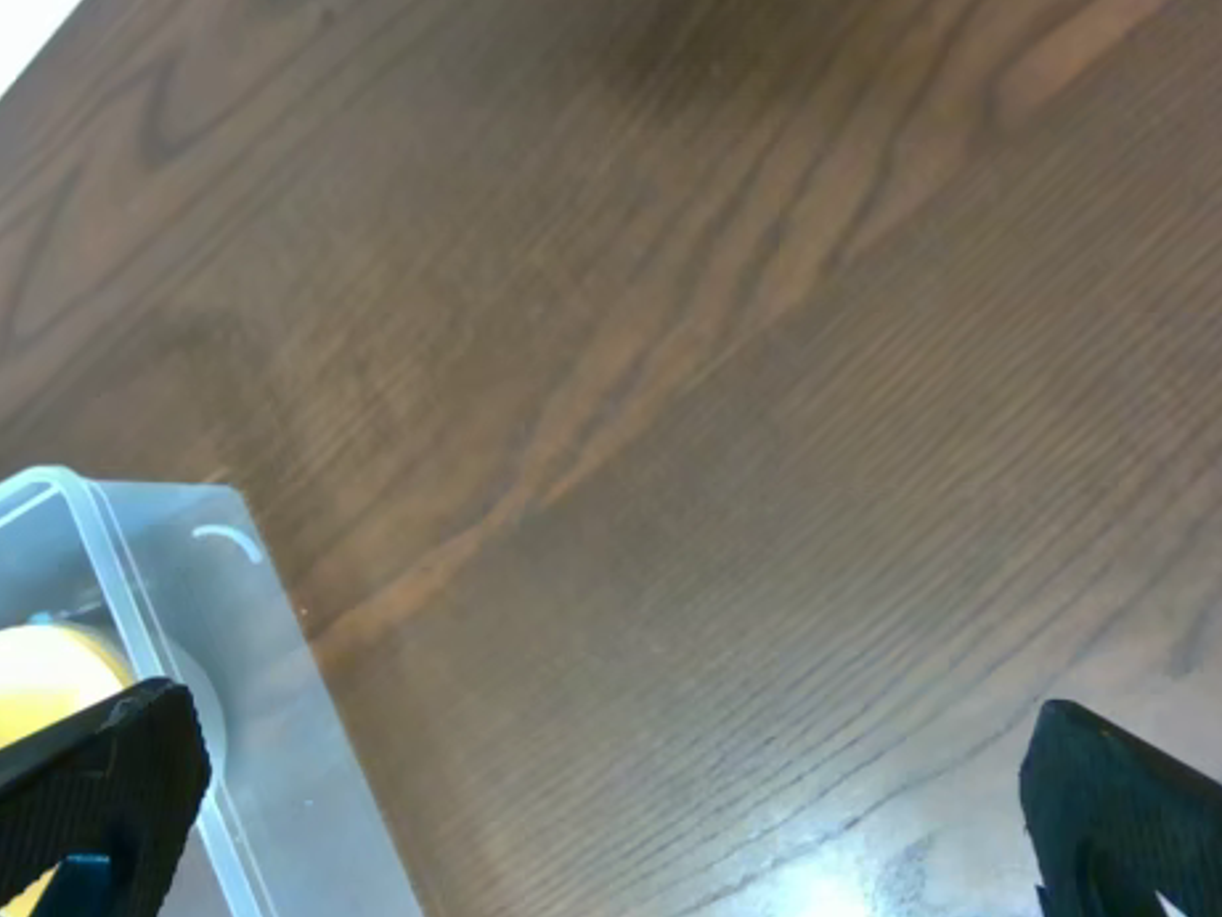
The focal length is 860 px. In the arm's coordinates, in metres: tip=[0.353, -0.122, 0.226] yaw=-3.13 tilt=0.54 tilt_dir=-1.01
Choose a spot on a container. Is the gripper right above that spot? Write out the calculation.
Container: pixel (128, 560)
Going straight down, the gripper lands at: (795, 556)
Offset right in the image ≈ -0.223 m
Offset up in the image ≈ 0.000 m
Image right, in the arm's axes = (cos(yaw), sin(yaw)) = (cos(-3.13), sin(-3.13)) = (-1.000, -0.012)
Image up, in the arm's axes = (-sin(yaw), cos(yaw)) = (0.012, -1.000)
Move = offset right × image right + offset up × image up = -0.223 × (-1.000, -0.012) + 0.000 × (0.012, -1.000) = (0.223, 0.003) m
Goal = tip + move = (0.353, -0.122) + (0.223, 0.003) = (0.576, -0.119) m
Length of the move = √(0.223² + 0.003²) = 0.223 m
Lined up (within 0.02 m)? 0.223 ≥ 0.02, so no
